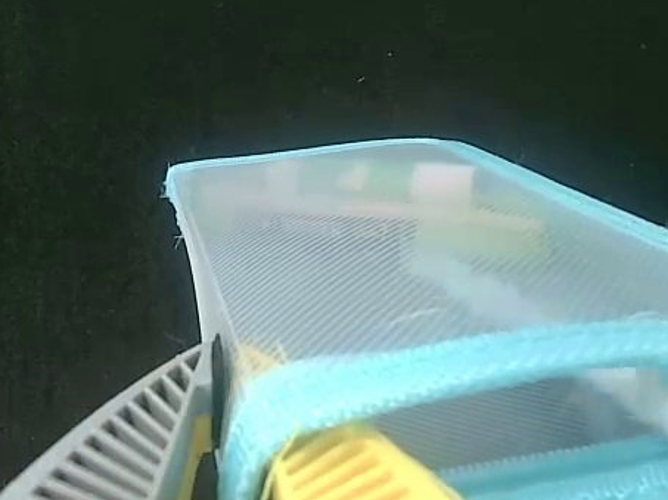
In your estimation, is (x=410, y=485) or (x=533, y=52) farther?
(x=533, y=52)

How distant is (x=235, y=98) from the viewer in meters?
0.343

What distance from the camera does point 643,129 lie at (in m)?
0.337

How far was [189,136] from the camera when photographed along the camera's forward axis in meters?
0.333

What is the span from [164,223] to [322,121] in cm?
9.4

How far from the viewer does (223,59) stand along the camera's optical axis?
13.94 inches

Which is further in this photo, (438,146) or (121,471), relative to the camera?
(438,146)

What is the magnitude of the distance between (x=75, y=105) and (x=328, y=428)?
0.284 metres

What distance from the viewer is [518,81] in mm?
349

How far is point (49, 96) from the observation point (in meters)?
0.343

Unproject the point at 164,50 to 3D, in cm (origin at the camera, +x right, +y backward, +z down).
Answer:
(-9.0, -35.6, -10.6)

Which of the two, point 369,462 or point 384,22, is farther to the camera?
point 384,22

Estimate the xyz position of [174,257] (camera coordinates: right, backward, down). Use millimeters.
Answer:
(-73, -305, 3)

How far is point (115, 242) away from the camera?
1.009 ft

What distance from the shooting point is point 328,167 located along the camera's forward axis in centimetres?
29.9

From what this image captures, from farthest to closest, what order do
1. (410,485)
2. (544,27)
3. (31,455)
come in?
1. (544,27)
2. (31,455)
3. (410,485)

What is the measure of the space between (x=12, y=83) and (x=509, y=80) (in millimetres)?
257

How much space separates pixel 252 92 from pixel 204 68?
30mm

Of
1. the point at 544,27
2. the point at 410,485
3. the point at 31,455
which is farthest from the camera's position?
the point at 544,27

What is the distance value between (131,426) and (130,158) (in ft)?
0.789

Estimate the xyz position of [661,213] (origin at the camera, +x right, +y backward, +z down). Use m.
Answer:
(0.148, -0.318, -0.017)

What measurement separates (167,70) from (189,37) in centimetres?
2.4

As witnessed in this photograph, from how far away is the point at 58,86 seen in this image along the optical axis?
346mm
